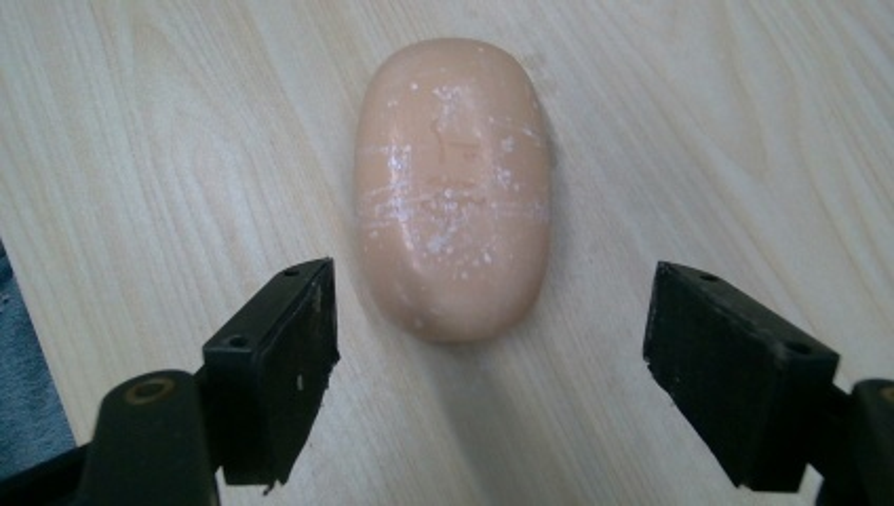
- The peach oval soap bar — how wide is it in reality? No need to be exact. Spell it out.
- six centimetres
- In the real world, how long is the peach oval soap bar? No need to be exact. Spell it out.
- nine centimetres
- From where this photo was taken, how far away is the peach oval soap bar? No need to be exact. Spell it out.
- thirteen centimetres
